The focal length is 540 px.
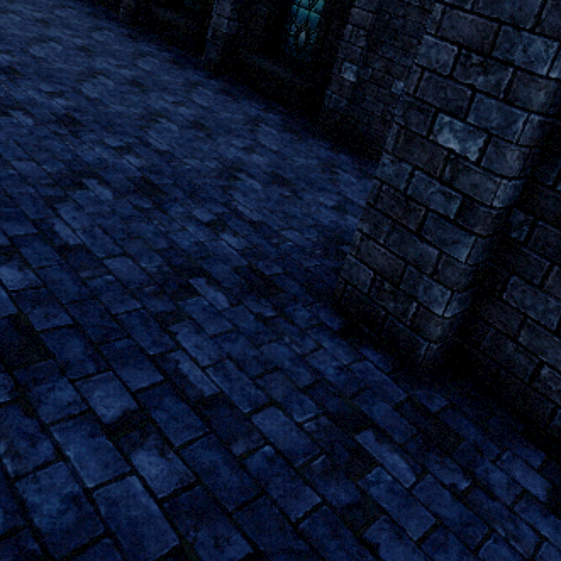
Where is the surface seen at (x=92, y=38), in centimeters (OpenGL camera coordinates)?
(-303, 402, -902)

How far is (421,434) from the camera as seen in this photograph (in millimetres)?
2954

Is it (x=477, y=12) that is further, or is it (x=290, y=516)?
(x=477, y=12)

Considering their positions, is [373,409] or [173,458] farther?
[373,409]

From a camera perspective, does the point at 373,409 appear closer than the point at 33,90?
Yes

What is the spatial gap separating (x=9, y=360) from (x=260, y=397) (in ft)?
3.78

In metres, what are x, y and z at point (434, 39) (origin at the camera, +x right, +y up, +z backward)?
(0.88, 1.38, -2.85)

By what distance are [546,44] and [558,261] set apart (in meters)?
1.20

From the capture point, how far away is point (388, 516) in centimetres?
249

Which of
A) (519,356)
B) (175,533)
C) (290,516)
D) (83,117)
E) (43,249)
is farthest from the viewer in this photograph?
(83,117)

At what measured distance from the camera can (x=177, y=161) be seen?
5358 mm

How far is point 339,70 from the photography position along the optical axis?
733 cm

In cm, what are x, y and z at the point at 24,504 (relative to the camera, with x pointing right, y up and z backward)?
(-87, -76, -223)

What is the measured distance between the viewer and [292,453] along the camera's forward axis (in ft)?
8.75

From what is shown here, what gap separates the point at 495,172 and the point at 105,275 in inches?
93.3

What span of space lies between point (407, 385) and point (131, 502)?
64.6 inches

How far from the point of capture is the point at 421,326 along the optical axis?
332 centimetres

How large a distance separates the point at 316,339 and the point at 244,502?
122 cm

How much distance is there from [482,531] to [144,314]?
2.05 meters

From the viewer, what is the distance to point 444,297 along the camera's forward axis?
3.15m

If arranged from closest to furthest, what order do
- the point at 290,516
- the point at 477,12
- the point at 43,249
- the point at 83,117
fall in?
the point at 290,516 → the point at 477,12 → the point at 43,249 → the point at 83,117

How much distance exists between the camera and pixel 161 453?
252 centimetres

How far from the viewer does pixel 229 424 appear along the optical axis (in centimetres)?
273
